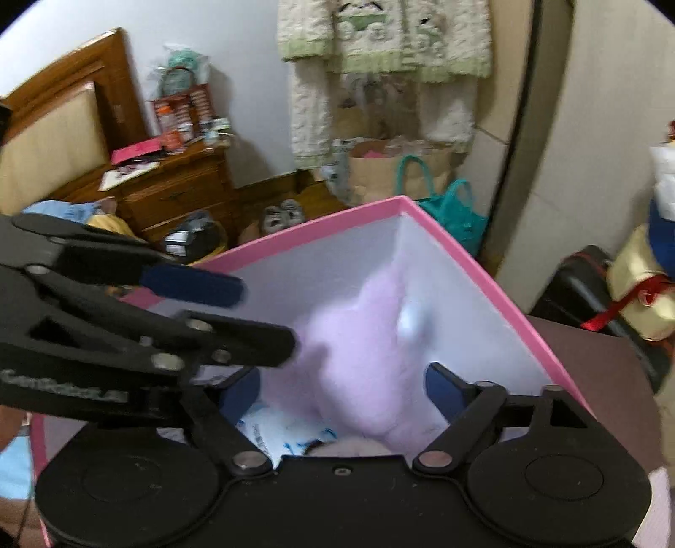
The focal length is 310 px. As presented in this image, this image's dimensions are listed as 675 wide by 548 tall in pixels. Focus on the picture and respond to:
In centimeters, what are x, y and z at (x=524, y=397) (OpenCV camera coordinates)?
(5.7, 3.1, 8.3)

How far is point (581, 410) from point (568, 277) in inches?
23.47

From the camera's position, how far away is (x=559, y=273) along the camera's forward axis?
0.533 metres

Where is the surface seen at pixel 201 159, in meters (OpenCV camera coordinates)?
(-0.459, -0.456, 0.892)

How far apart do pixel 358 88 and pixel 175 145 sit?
748 millimetres

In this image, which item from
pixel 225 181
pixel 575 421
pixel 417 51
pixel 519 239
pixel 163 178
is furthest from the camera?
pixel 225 181

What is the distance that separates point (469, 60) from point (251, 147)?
100.9 cm

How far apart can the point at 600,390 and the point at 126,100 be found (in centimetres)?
153.5

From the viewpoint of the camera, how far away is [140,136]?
98.2cm

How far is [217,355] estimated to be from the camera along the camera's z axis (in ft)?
0.326

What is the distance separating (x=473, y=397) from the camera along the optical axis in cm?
9.3

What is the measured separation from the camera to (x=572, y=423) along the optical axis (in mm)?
64

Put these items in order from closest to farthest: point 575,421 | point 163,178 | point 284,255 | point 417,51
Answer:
point 575,421
point 284,255
point 417,51
point 163,178

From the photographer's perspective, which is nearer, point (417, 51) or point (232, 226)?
point (417, 51)

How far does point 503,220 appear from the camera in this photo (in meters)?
0.933

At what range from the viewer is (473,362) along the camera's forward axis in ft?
0.652

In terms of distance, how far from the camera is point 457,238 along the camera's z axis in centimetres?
83.4

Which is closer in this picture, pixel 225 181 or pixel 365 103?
pixel 225 181

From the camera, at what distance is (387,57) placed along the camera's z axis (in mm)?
572

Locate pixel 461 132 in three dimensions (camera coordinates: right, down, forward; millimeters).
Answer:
(386, -536, 861)

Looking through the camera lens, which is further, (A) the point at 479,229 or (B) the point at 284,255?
(A) the point at 479,229

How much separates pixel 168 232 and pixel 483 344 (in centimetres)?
115.2
